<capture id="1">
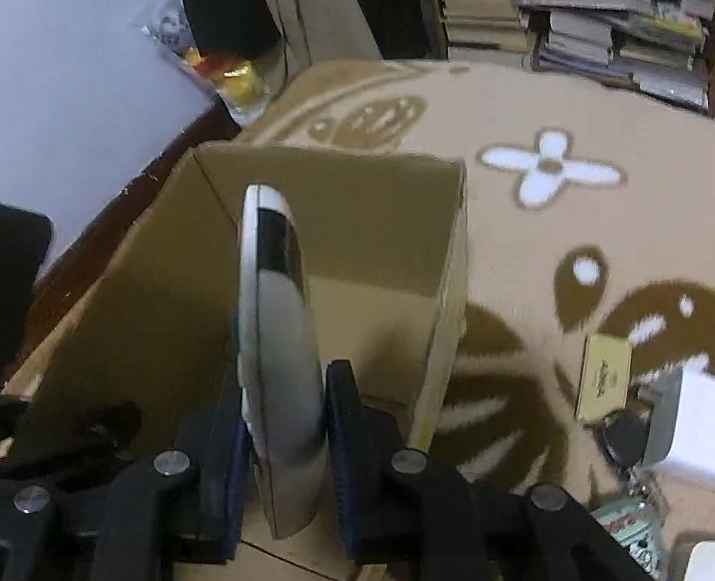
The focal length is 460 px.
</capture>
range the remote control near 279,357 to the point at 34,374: 0.358 meters
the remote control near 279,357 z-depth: 0.094 meters
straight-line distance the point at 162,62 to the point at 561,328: 1.149 meters
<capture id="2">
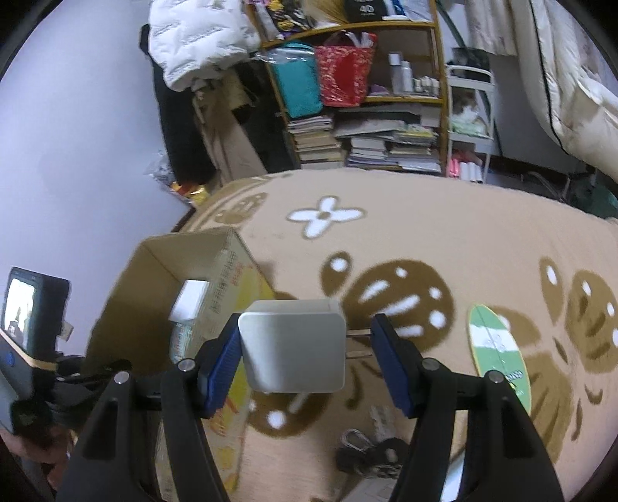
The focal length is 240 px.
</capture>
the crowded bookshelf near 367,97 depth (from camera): 0.758 meters
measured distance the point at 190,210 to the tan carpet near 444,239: 1.299 meters
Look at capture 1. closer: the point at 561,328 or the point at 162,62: the point at 561,328
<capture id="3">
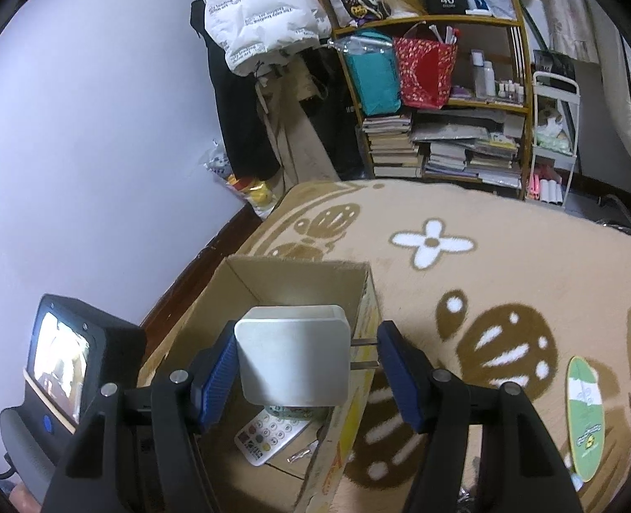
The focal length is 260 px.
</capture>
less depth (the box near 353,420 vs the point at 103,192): the box near 353,420
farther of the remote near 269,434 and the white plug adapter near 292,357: the remote
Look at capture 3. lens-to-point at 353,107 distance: 0.923 meters
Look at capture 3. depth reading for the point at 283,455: 0.188 meters
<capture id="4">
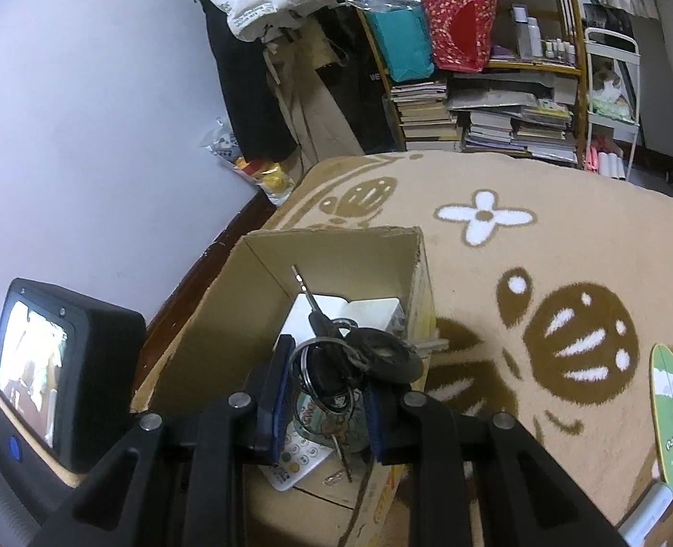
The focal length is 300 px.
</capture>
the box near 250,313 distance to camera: 0.235 meters
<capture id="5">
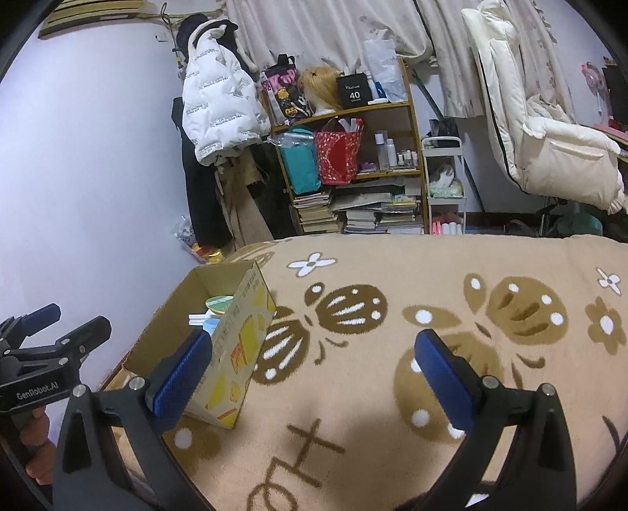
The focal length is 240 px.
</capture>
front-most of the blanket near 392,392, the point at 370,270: the blanket near 392,392
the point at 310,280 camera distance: 0.479 meters
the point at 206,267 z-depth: 0.414 meters
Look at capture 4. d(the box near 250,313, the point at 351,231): 0.110 meters
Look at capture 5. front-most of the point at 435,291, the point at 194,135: the point at 435,291
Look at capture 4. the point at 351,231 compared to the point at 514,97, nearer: the point at 351,231
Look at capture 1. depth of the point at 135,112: 1.012 meters
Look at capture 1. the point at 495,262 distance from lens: 0.282 meters
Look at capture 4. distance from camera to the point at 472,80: 0.760 meters
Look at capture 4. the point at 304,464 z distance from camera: 0.184 meters
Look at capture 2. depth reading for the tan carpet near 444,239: 0.266 meters
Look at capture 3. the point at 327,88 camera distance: 0.927 meters
